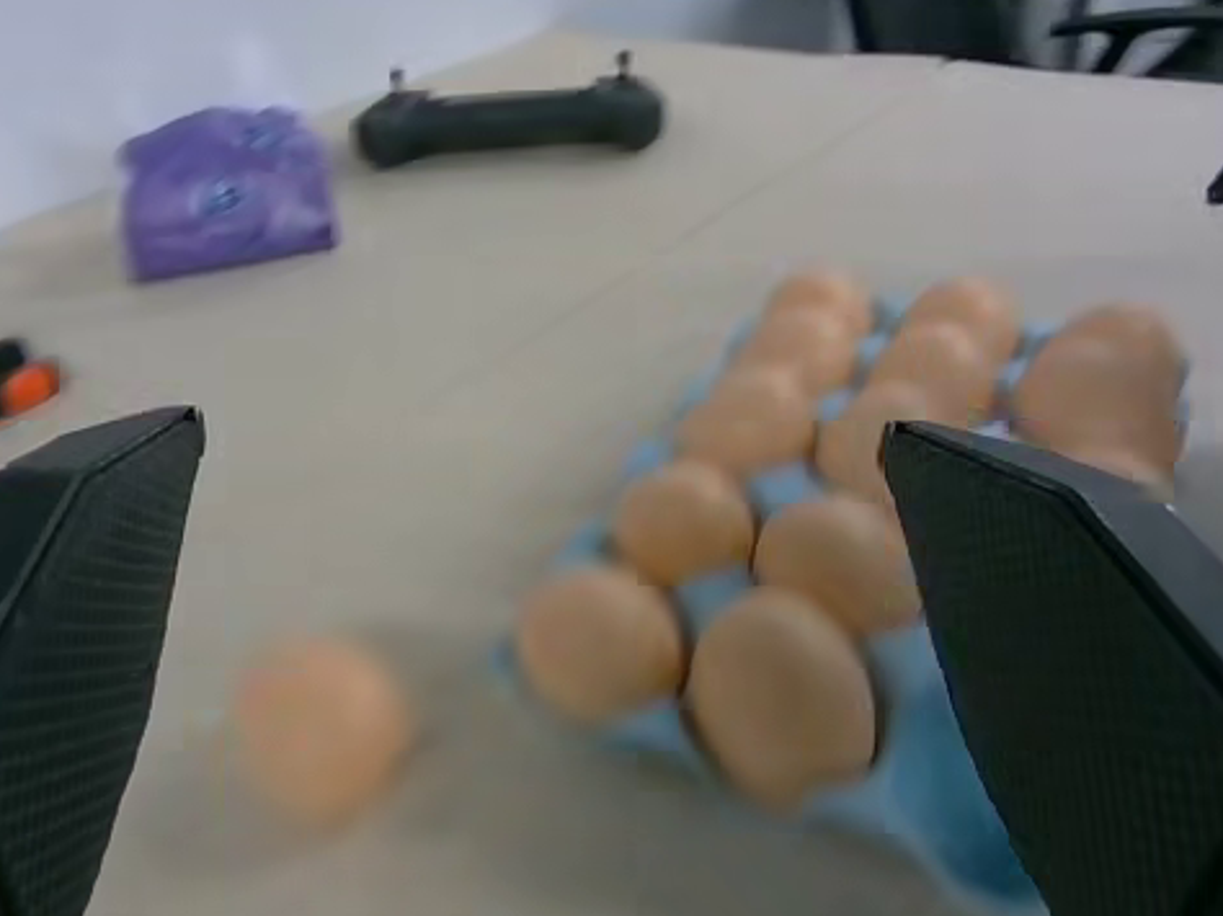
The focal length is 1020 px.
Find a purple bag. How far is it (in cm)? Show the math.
Location: (228, 184)
Edge pixels: (126, 203), (329, 169)
Span in pixels = sqrt((329 - 126)^2 + (203 - 169)^2) = 206 px
True span: about 11.2 cm
Depth = focal length * true span / span in pixels = 1020 * 11.2 / 206 = 55.5 cm
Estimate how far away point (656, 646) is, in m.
0.243
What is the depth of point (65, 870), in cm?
7.0
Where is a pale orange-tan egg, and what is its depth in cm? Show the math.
Location: (682, 522)
Edge pixels: (616, 542), (744, 502)
Span in pixels = sqrt((744 - 616)^2 + (542 - 502)^2) = 134 px
True span: about 3.6 cm
Depth = focal length * true span / span in pixels = 1020 * 3.6 / 134 = 27.4 cm
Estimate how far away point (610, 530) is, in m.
0.285
